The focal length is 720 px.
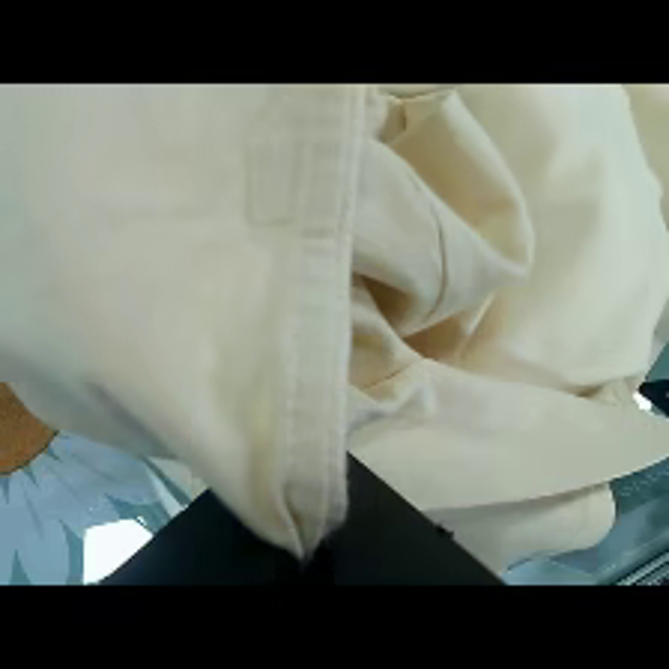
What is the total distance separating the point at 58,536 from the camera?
216 mm

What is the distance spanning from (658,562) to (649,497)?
0.077 metres

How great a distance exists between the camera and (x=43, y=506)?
211mm

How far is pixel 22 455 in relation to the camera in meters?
0.203

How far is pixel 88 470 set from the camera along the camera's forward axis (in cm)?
21.8

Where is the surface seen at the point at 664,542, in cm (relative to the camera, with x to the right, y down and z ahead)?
(27.7, 15.4, 56.3)

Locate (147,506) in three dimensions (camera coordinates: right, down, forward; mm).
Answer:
(-54, 52, 235)

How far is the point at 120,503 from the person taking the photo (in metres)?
0.228

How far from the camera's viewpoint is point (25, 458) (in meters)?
0.204

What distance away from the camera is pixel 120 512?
8.99 inches

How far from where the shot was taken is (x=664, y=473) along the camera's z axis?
20.86 inches

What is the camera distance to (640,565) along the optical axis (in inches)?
21.43

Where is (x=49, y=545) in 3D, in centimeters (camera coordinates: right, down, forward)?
(-7.9, 6.0, 21.5)
